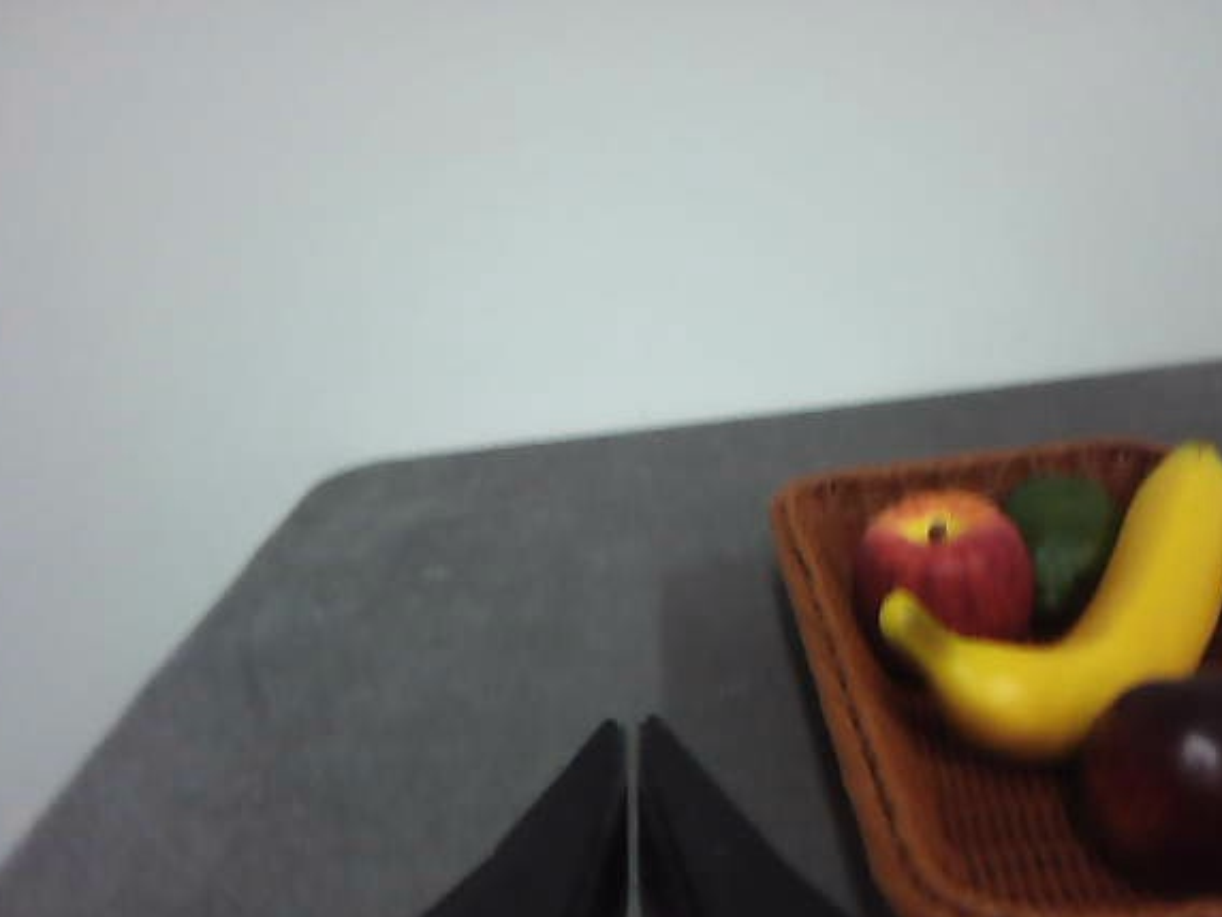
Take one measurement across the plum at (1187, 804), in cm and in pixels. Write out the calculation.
Physical span ~ 5.8 cm
Edge pixels: (1187, 678), (1187, 890)
Span in the image = 890 - 678 = 212 px
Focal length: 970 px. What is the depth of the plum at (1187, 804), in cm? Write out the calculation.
Distance from the camera = focal length * physical span / span in the image = 970 * 5.8 / 212 = 26.5 cm
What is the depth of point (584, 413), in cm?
73.5
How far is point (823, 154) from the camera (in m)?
0.658
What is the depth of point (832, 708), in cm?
30.9
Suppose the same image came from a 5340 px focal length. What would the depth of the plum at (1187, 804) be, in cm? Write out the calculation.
Distance from the camera = focal length * physical span / span in the image = 5340 * 5.8 / 212 = 146.1 cm
